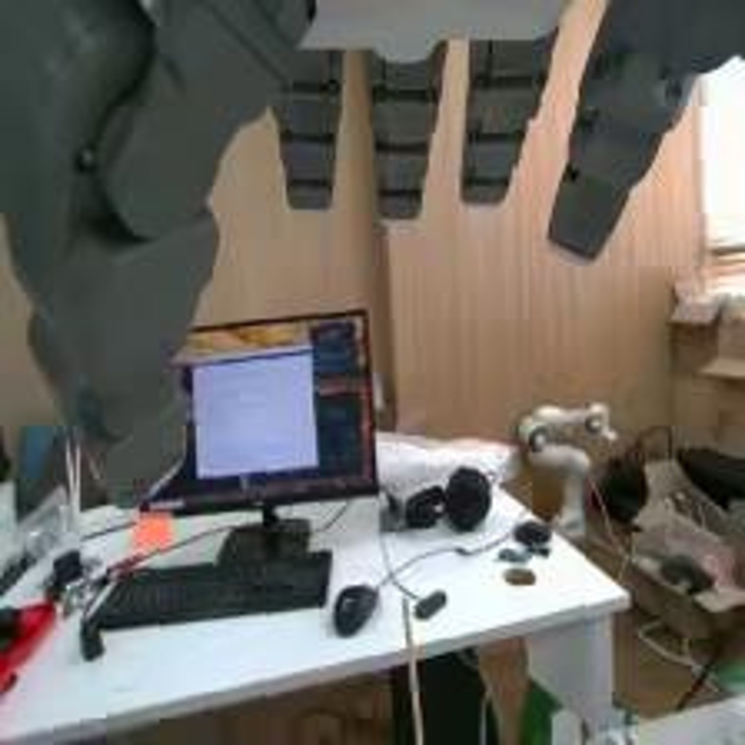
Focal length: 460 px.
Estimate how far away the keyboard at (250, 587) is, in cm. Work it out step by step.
Actual size ≈ 41.9 cm
Edge pixels: (109, 601), (328, 580)
Apparent size = √((328 − 109)² + (601 − 580)²) = 220 px
Depth = focal length × actual size / apparent size = 460 × 41.9 / 220 = 87.6 cm
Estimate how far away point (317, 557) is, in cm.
94.3
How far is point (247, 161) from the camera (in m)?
2.562
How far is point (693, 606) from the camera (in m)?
1.761
